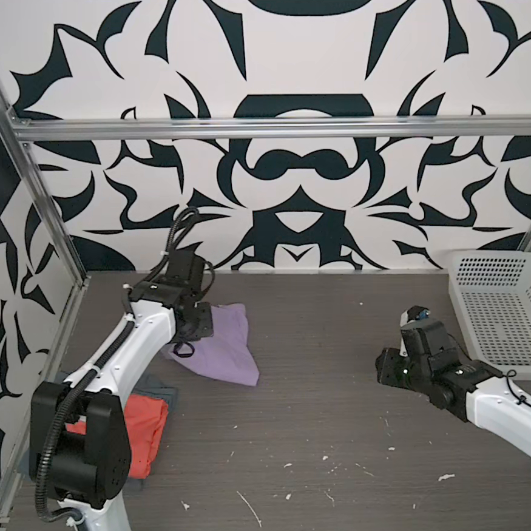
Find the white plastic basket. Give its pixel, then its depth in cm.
(518, 317), 113.9 cm
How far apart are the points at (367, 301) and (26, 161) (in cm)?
84.7
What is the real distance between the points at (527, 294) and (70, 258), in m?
1.18
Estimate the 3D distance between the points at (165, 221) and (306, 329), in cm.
44.5
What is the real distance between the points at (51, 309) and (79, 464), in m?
0.78
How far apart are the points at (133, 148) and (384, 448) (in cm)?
82.8
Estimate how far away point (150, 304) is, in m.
0.64
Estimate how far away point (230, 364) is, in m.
0.97
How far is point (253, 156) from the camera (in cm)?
103.0
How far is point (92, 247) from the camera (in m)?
1.22
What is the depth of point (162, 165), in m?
1.05
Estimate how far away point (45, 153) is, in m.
1.01
